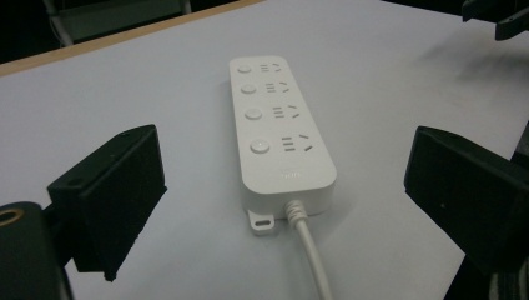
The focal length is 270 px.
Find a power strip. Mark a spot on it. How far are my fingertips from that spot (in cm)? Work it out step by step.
Where the fingertips would meet: at (288, 154), depth ~ 11.2 cm
Power strip: at (287, 165), depth ~ 19.4 cm
Ahead = object depth - fingertip depth = 19.4 - 11.2 = 8.2 cm
Right of the fingertips ~ 0.7 cm
Down from the fingertips ~ 0.9 cm
Distance = sqrt(ahead**2 + right**2 + down**2) = sqrt(8.2**2 + 0.7**2 + 0.9**2) = 8.3 cm
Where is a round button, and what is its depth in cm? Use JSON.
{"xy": [260, 146], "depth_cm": 20.6}
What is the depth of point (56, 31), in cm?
139.9
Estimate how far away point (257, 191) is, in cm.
17.8
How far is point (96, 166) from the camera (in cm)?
6.7
